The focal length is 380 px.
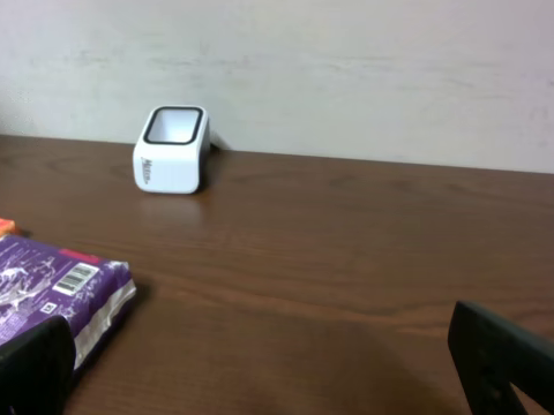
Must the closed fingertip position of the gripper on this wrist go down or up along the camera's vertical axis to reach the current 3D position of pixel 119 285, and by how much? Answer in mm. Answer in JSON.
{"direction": "down", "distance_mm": 26}

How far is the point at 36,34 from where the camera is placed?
1.849 feet

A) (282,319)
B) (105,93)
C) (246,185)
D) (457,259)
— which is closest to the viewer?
(282,319)

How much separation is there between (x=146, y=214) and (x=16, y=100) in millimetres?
399

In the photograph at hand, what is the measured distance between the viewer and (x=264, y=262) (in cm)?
38.0

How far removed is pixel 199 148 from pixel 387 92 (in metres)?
0.282

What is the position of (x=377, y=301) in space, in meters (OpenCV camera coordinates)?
(0.089, 0.083, 0.338)

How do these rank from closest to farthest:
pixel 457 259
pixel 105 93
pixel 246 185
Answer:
pixel 457 259 < pixel 246 185 < pixel 105 93

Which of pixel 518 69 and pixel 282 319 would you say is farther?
pixel 518 69

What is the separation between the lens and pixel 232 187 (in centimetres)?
51.2

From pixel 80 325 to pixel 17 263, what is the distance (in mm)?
77

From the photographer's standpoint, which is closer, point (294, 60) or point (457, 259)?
point (457, 259)

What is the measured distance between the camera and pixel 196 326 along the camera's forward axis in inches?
12.02

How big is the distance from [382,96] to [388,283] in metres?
0.303

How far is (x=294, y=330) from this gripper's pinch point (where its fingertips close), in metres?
0.223

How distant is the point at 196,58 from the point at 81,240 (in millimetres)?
317

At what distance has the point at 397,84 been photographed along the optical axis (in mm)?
538

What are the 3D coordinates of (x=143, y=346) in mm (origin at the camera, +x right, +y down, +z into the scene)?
(-105, 109, 286)

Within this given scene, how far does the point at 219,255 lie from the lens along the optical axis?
38.7 centimetres

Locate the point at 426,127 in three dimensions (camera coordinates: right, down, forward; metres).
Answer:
(0.218, -0.118, 0.563)

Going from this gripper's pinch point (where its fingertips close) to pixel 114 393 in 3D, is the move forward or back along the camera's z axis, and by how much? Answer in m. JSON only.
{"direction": "forward", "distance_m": 0.157}

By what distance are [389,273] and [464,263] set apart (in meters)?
0.081

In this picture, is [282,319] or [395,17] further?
[395,17]

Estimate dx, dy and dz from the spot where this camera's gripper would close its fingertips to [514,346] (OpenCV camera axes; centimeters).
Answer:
(5.2, -0.8, -2.0)

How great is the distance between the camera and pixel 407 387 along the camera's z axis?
266mm

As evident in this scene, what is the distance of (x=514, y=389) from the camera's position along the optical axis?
0.271 feet

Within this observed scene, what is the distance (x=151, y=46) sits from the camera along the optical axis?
552mm
